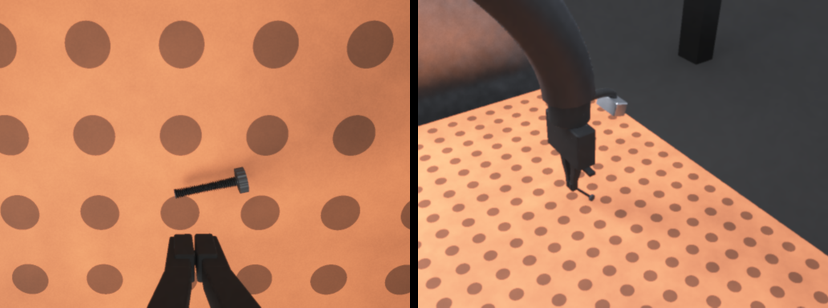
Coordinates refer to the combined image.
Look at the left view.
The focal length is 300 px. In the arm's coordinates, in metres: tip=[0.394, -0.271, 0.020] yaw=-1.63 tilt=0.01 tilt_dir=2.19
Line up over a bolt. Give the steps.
Bolt: pixel (230, 182)
Going straight down, the gripper lands at: (189, 216)
Gap right in the picture ≈ 0.019 m
Gap up in the picture ≈ 0.022 m
Picture right, in the arm's axes = (cos(yaw), sin(yaw)) = (cos(-1.63), sin(-1.63)) = (-0.059, -0.998)
Picture up, in the arm's axes = (-sin(yaw), cos(yaw)) = (0.998, -0.059)
Move = gap right · picture right + gap up · picture up = 0.019 · (-0.059, -0.998) + 0.022 · (0.998, -0.059) = (0.021, -0.020) m
New position = tip + move = (0.394, -0.271) + (0.021, -0.020) = (0.415, -0.291) m
Distance to move = √(0.021² + (-0.020)²) = 0.029 m
Lined up to begin with (within 0.02 m)? 0.029 ≥ 0.02, so no
